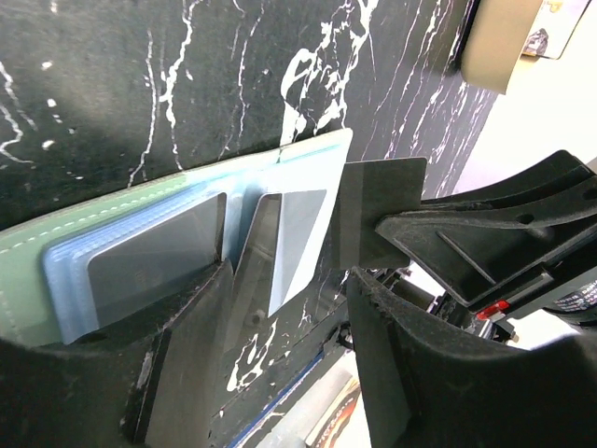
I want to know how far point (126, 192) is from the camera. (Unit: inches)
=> 4.0 inches.
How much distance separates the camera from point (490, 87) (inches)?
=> 11.8 inches.
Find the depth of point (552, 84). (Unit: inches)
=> 21.1 inches.
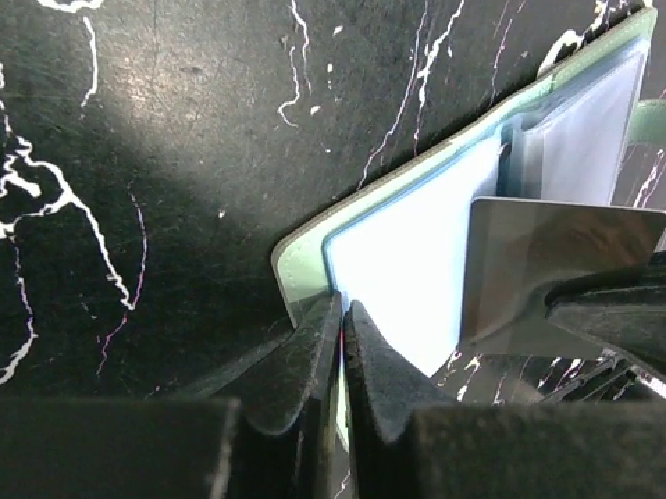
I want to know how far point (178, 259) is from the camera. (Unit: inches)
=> 4.5 inches.
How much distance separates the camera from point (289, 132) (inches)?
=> 4.5 inches.
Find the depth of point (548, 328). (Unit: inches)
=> 7.9 inches.
